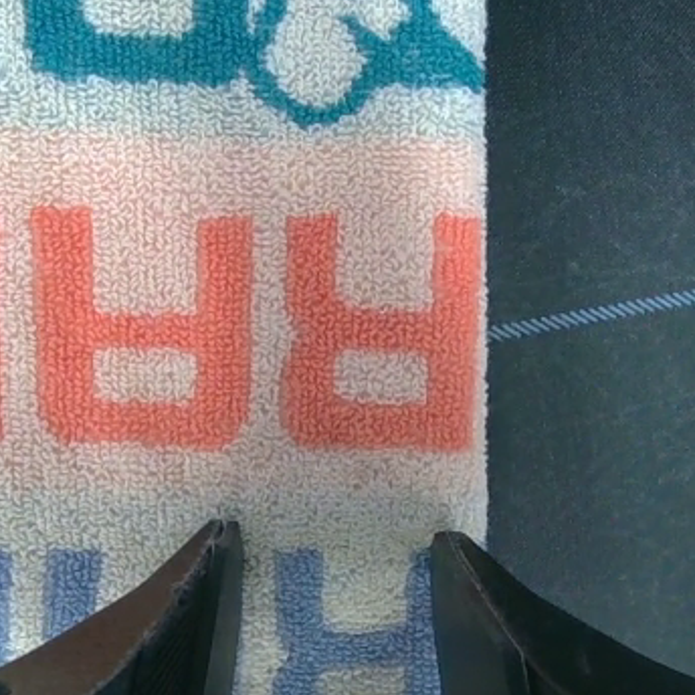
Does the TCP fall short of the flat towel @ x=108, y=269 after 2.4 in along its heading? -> no
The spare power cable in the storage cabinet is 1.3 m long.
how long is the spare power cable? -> 1.3 m
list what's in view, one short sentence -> A light towel with colored lettering, a dark surface with a light-blue stitched-looking line, and two dark gripper fingertips.
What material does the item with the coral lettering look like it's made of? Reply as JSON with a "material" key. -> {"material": "terry cloth"}
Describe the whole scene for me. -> A pale towel with teal, coral and blue lettering fills the left and middle of the view, and the letters appear upside down. To its right is a dark surface crossed by a light-blue diagonal-hatched line. Two dark gripper fingers reach in from the bottom edge.
